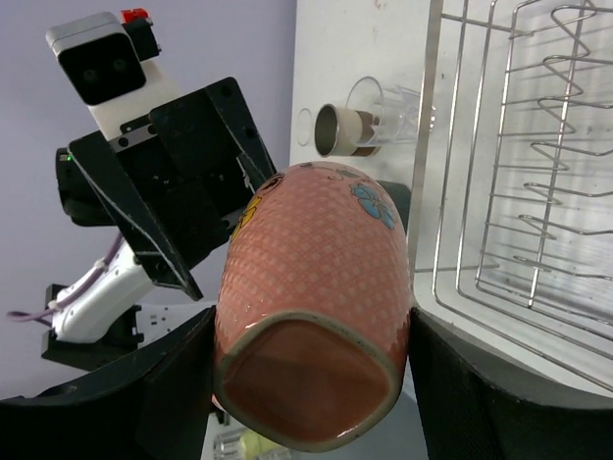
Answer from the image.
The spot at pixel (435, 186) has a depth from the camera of 49 cm.
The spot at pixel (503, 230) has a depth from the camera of 40 cm.
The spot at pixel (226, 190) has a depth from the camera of 26 cm.
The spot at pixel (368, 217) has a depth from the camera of 13 cm.
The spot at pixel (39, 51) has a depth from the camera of 68 cm.
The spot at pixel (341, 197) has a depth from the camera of 13 cm.
